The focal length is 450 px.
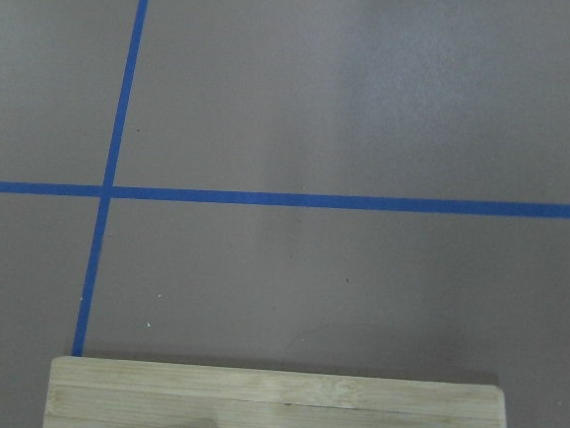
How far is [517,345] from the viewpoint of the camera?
284 mm

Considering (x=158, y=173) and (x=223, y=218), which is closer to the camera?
(x=223, y=218)

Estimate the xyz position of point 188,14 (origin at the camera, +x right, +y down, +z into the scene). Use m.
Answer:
(-0.087, -0.179, 0.406)

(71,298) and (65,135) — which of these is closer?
(71,298)

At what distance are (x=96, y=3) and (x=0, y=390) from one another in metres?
0.354

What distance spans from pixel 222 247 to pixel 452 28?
0.793ft

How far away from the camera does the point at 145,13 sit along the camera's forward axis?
419mm

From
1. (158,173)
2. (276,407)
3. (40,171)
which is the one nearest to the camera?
(276,407)

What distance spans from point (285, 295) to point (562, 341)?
0.588ft

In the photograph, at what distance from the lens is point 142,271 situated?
36.2 cm

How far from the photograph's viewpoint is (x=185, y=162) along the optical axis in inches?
14.70

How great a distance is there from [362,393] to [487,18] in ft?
0.930

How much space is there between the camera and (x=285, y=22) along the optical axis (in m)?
0.378

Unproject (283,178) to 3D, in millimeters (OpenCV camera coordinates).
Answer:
(-1, -27, 349)

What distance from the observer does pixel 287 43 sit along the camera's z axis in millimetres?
373

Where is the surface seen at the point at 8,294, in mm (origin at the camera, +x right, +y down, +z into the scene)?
(-234, 68, 389)

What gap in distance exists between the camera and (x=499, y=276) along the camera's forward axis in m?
0.296

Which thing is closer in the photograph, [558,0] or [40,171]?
[558,0]

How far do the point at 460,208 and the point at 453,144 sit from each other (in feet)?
0.155

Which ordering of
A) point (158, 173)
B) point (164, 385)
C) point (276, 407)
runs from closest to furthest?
1. point (276, 407)
2. point (164, 385)
3. point (158, 173)

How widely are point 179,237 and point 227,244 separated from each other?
0.041 metres

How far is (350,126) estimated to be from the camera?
0.344 meters

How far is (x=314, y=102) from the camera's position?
0.356 metres
